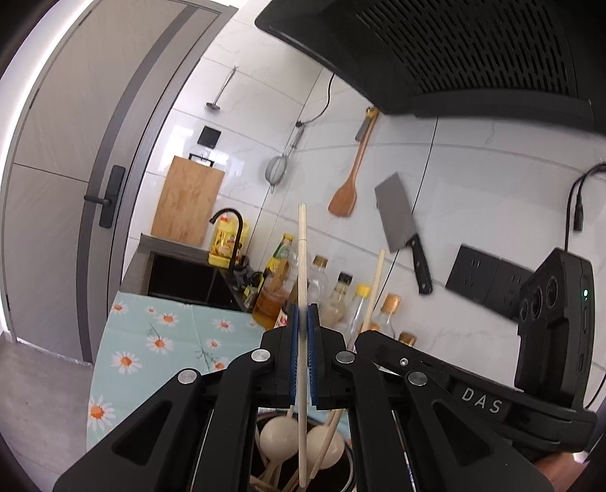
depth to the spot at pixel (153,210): 86.6 cm
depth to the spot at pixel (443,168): 42.2 cm
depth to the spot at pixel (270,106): 98.0 cm
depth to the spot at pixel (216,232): 102.7 cm
